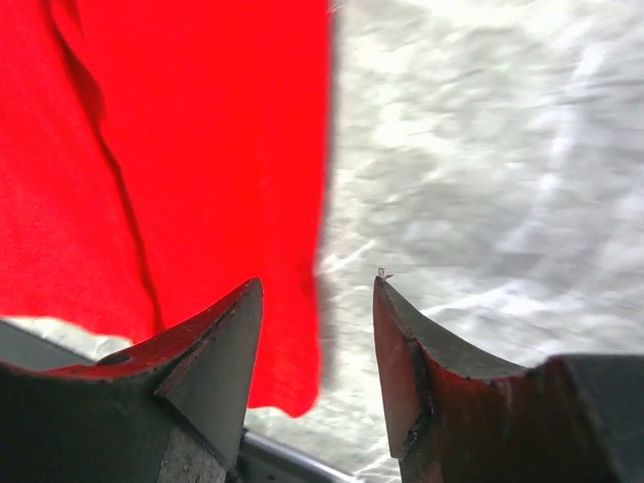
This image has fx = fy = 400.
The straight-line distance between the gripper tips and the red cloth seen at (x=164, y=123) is 104 millimetres.
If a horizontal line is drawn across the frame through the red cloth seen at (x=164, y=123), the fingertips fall below it.
